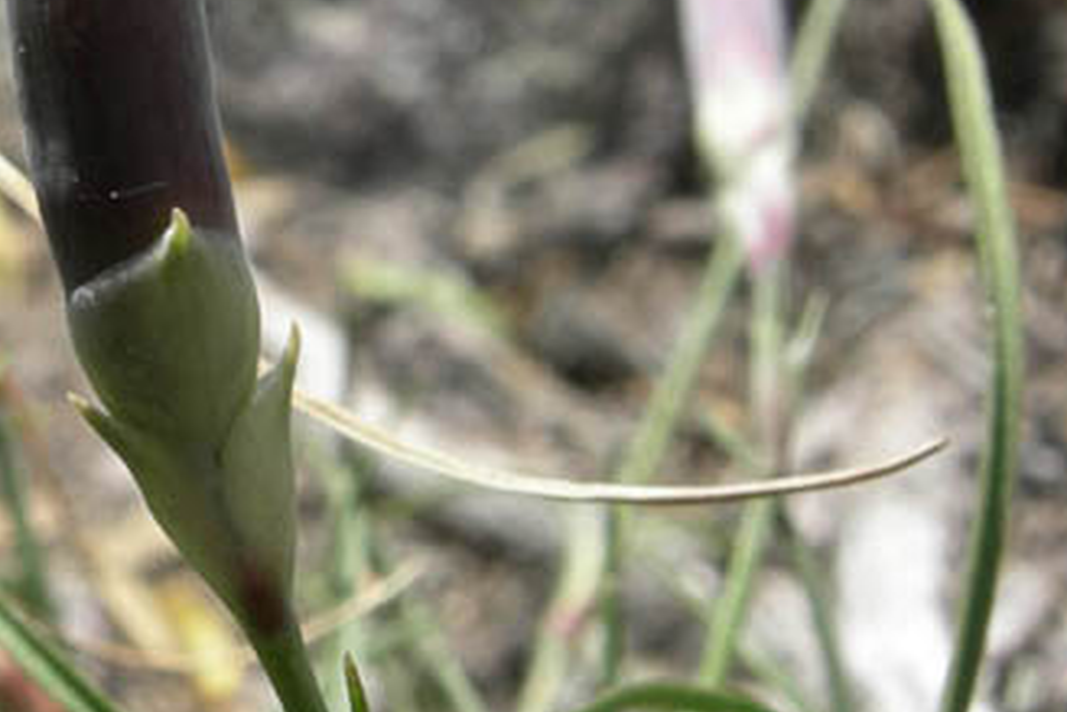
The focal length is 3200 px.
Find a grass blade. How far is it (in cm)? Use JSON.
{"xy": [984, 551], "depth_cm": 11.0}
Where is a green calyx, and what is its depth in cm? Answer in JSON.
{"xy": [196, 411], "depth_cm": 8.4}
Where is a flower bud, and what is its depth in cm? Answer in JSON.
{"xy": [115, 17], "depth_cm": 8.2}
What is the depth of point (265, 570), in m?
0.09
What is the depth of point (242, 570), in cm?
8.5
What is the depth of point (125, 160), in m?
0.08
